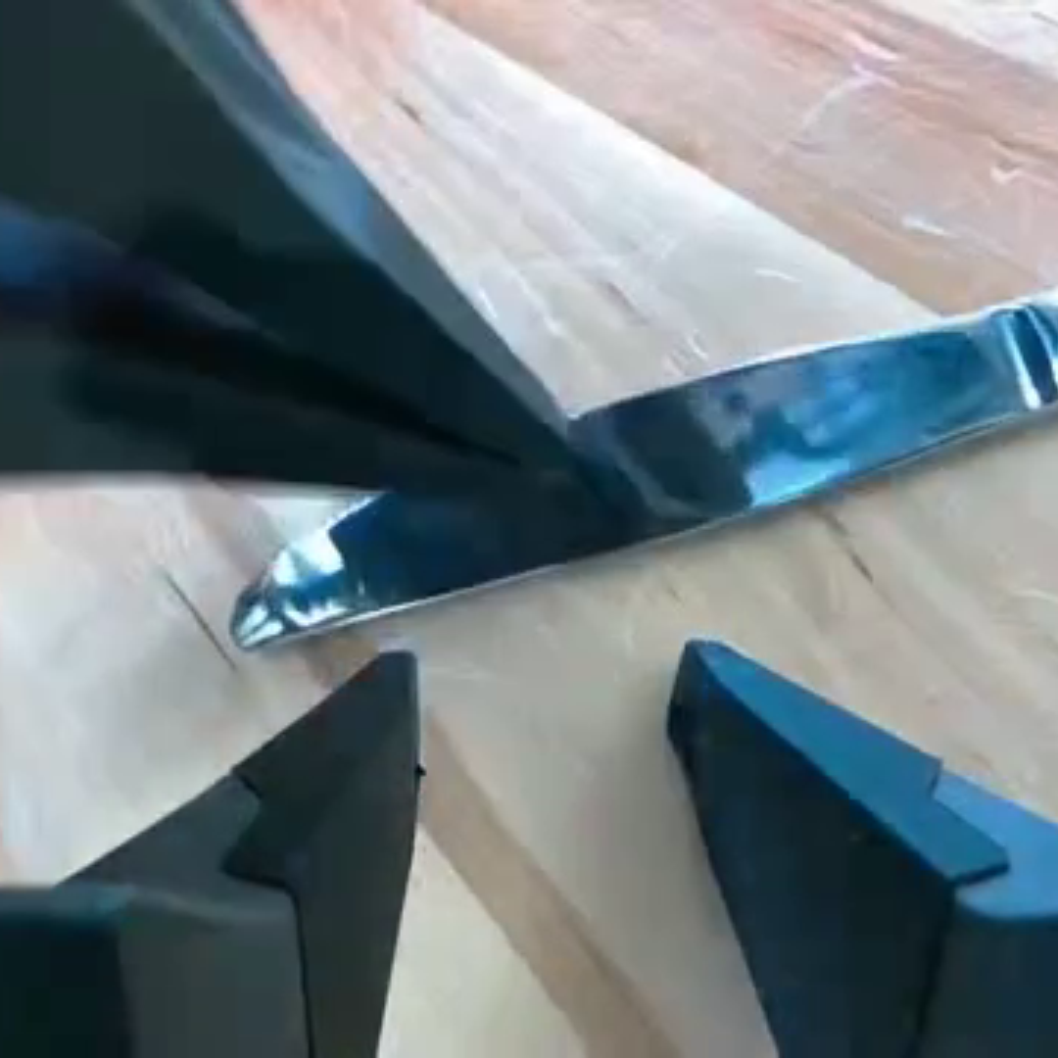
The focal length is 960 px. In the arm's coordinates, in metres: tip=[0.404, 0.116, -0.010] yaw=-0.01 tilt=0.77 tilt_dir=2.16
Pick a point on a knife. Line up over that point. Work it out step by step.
Knife: pixel (856, 398)
Spot straight below the gripper: (579, 698)
Gap right in the picture ≈ 0.035 m
Gap up in the picture ≈ 0.032 m
Picture right, in the arm's axes = (cos(yaw), sin(yaw)) = (cos(-0.01), sin(-0.01)) = (1.000, -0.010)
Picture up, in the arm's axes = (-sin(yaw), cos(yaw)) = (0.010, 1.000)
Move = gap right × picture right + gap up × picture up = 0.035 × (1.000, -0.010) + 0.032 × (0.010, 1.000) = (0.035, 0.032) m
Goal = tip + move = (0.404, 0.116) + (0.035, 0.032) = (0.439, 0.148) m
Length of the move = √(0.035² + 0.032²) = 0.047 m
Lined up before moving (within 0.02 m)? 0.047 ≥ 0.02, so no
